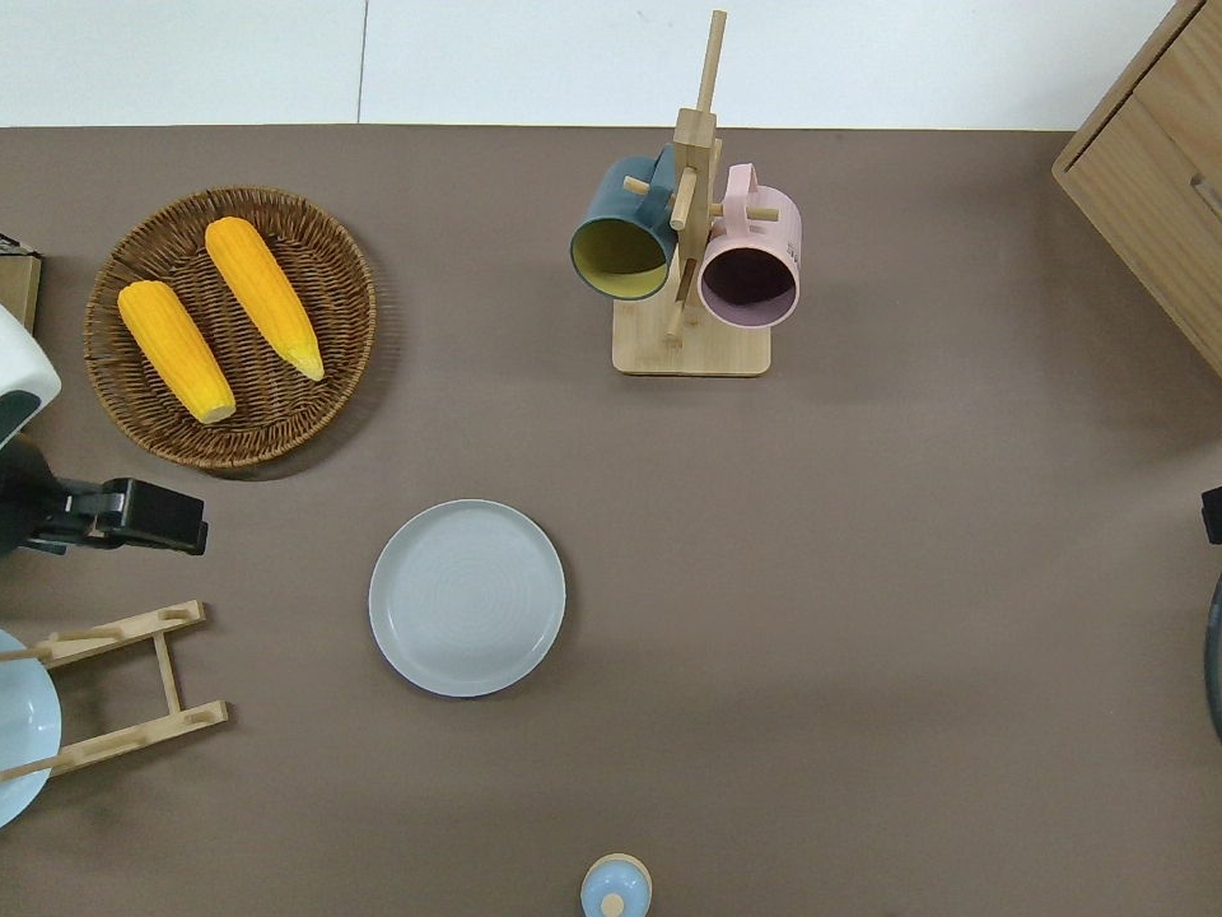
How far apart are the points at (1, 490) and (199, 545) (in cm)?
13.2
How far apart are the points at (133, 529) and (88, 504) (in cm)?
2.4
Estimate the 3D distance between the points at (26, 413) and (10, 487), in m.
0.055
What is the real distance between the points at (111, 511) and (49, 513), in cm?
2.6
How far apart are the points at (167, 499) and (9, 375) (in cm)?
12.1
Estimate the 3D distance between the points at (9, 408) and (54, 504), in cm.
8.4
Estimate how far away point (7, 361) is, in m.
0.382
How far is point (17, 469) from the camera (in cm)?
42.7
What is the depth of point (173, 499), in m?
0.491
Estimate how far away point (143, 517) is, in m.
0.469
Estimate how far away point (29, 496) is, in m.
0.434
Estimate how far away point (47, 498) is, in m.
0.444
